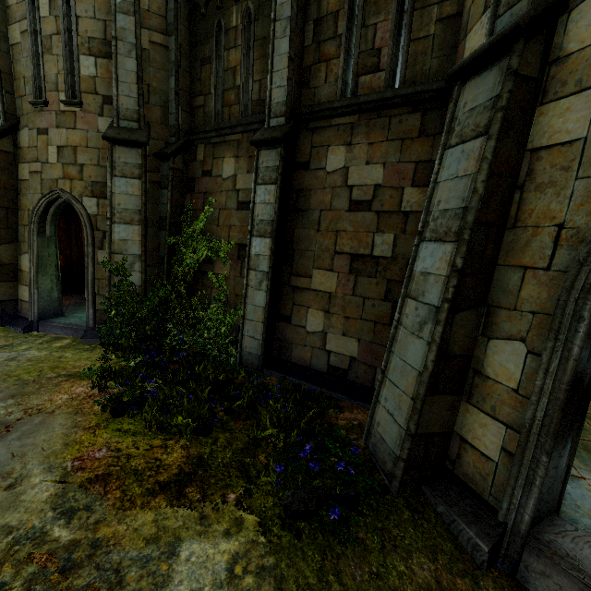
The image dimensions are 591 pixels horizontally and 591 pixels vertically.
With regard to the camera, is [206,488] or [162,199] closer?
[206,488]

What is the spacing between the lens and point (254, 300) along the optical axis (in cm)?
680

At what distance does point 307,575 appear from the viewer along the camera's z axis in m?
2.77

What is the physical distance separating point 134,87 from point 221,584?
393 inches

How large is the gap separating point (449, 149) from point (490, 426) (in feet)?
11.2

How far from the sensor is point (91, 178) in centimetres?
802

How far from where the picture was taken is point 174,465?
3900mm

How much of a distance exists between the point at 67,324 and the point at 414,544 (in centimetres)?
974

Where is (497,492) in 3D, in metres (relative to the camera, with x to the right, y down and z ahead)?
(2.29, 2.24, 3.36)

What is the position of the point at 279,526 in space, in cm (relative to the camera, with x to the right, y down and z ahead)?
(-17, 249, 318)

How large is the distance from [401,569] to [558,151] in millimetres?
4555

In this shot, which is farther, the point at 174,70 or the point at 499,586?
the point at 174,70

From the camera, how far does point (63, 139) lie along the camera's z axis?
7.92m

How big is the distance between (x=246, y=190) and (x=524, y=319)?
6.37 meters

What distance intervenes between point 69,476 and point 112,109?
858 centimetres

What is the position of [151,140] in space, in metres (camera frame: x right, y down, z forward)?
(-3.97, -4.27, 8.16)

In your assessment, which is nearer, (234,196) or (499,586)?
(499,586)

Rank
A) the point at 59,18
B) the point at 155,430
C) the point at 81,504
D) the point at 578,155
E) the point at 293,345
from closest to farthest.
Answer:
the point at 578,155 → the point at 81,504 → the point at 155,430 → the point at 293,345 → the point at 59,18

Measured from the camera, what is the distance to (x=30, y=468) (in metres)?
3.70

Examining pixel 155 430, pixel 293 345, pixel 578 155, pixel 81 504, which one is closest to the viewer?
pixel 578 155

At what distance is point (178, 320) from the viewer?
8.38 m

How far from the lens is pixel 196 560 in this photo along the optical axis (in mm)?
2795

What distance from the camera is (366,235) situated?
5.92 m
